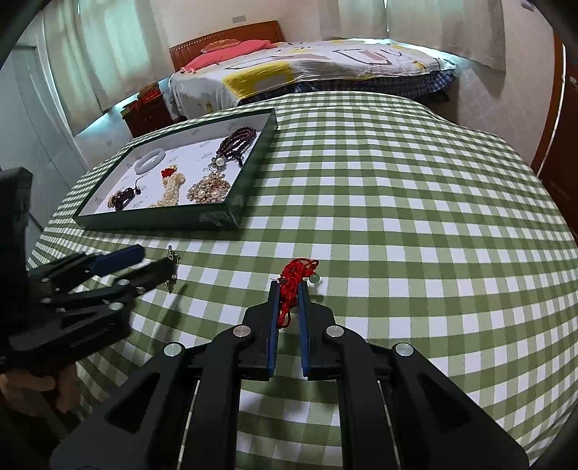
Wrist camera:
What is the true 3D distance from the spot at pixel (441, 178) to the checked tablecloth at pixel (397, 201)?

The segment joining the spot at pixel (441, 178) and the checked tablecloth at pixel (397, 201) has a length of 76 millimeters.

ok so the spot at pixel (124, 114) and the checked tablecloth at pixel (397, 201), which one is further away from the camera in this shot

Between the spot at pixel (124, 114) and the checked tablecloth at pixel (397, 201), the one lying at greater depth is the spot at pixel (124, 114).

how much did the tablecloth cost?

can't tell from the photo

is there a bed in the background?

yes, there is

Please estimate how far the spot at pixel (348, 268) lies from the tray at pixel (159, 221).

A straight line from the spot at pixel (348, 268) to the tray at pixel (159, 221) would be 189 millimeters long.

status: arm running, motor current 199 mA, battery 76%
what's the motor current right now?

the motor current is 199 mA.

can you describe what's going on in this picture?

a black gripper is reaching over a table covered with a green and white checked cloth, with a small red item near its tips. a dark-edged tray holding bracelets and other small bits sits at the upper left, and another black device is at the left edge. there's a bed in the background.

